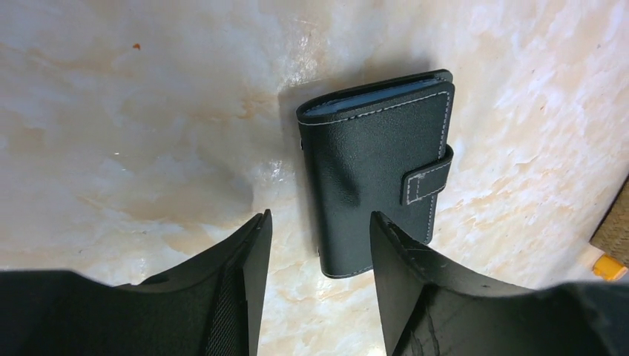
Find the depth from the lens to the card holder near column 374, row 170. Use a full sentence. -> The card holder near column 374, row 170 sits about 14.9 centimeters away.
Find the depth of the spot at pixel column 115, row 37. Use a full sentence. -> The spot at pixel column 115, row 37 sits about 9.7 centimeters away.
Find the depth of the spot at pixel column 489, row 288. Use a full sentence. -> The spot at pixel column 489, row 288 sits about 6.5 centimeters away.
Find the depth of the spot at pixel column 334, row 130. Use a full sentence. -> The spot at pixel column 334, row 130 sits about 13.0 centimeters away.
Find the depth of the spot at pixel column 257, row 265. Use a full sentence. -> The spot at pixel column 257, row 265 sits about 11.0 centimeters away.
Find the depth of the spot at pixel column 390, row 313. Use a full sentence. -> The spot at pixel column 390, row 313 sits about 10.3 centimeters away.
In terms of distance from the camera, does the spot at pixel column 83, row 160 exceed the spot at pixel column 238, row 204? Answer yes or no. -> no
